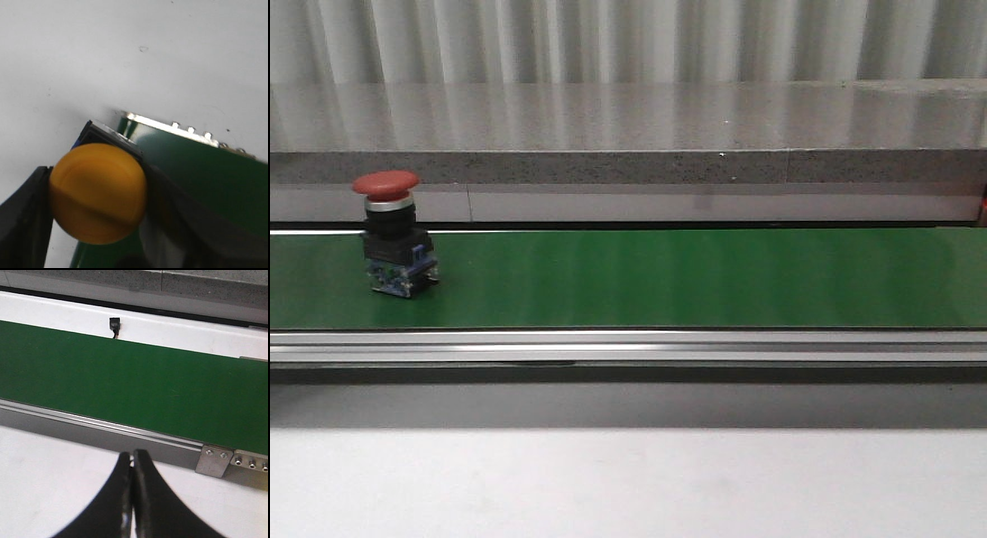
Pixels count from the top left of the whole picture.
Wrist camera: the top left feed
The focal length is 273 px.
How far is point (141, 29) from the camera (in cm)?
28.4
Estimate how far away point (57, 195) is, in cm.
10.8
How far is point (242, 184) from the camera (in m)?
0.222
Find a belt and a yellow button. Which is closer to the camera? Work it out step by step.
Belt: at (206, 178), depth ≈ 22.1 cm
Yellow button: at (98, 184), depth ≈ 10.7 cm
Compare the depths: 10.7 < 22.1
Answer: yellow button
